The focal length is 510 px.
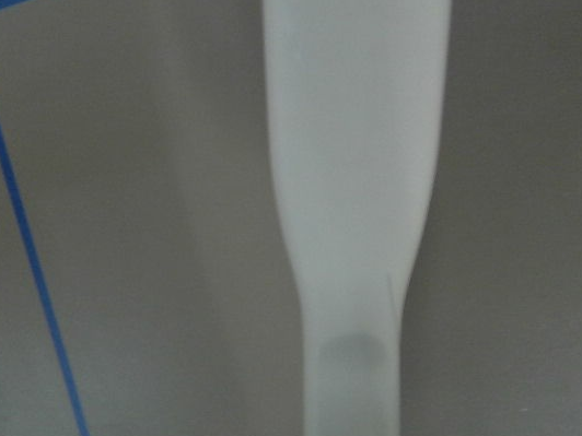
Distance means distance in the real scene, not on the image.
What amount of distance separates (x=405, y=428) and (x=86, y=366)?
249 millimetres

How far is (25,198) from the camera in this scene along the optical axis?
375mm

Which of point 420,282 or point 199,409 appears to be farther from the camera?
point 199,409

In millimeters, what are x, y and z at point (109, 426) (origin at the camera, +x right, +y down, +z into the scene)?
(-148, 171, 418)

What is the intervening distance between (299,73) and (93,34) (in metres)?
0.228

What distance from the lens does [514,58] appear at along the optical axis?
0.805 ft

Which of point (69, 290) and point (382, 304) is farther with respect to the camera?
point (69, 290)

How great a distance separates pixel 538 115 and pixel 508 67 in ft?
0.093

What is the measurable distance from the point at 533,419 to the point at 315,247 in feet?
0.740

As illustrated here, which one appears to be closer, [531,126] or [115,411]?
[531,126]

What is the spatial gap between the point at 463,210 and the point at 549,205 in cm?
4.3

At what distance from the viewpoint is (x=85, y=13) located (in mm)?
316

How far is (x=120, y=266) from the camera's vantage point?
0.361 meters

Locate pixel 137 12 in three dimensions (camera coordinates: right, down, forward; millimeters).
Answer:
(-92, -123, 304)

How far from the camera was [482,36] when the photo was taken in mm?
247

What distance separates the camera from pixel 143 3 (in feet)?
0.988

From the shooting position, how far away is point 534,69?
0.244 meters

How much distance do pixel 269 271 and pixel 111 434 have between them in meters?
0.221

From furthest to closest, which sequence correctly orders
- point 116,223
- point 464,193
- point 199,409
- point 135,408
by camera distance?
point 135,408 → point 199,409 → point 116,223 → point 464,193

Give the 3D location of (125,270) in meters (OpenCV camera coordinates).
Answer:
(-0.117, 0.037, 0.360)

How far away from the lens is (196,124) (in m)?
0.308

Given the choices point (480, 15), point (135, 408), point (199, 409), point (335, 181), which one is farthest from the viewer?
point (135, 408)

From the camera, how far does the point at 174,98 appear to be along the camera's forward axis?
309mm
